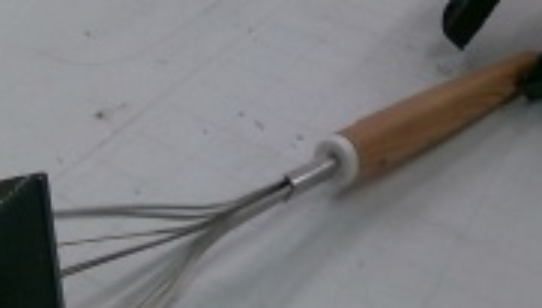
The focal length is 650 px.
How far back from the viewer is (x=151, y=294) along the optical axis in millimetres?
187

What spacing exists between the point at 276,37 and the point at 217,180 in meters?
0.10

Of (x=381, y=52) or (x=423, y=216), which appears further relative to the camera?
(x=381, y=52)

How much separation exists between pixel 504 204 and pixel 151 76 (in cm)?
14.8

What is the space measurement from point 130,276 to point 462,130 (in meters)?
0.14

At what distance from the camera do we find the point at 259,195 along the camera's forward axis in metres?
0.21

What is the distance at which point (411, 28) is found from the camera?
0.32m

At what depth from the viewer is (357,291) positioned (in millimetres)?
193

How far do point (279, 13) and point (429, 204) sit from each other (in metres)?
0.14

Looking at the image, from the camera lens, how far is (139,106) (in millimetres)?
255

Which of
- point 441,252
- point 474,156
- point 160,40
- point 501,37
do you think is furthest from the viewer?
point 501,37

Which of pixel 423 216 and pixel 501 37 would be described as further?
pixel 501 37

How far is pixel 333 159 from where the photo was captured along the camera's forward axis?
0.22 meters

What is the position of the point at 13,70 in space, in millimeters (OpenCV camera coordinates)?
(-103, -34, 267)

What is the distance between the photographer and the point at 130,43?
0.29 metres

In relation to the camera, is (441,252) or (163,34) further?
(163,34)

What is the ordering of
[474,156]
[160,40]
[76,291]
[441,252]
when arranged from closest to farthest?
[76,291] < [441,252] < [474,156] < [160,40]

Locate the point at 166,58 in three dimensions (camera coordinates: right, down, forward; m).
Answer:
(-0.044, -0.041, 0.282)

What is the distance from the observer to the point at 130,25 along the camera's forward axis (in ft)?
0.98

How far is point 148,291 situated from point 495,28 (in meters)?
0.23

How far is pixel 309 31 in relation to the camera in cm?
30.9

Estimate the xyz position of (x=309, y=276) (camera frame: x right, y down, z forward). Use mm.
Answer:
(12, 37, 197)

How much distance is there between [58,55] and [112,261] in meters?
0.12
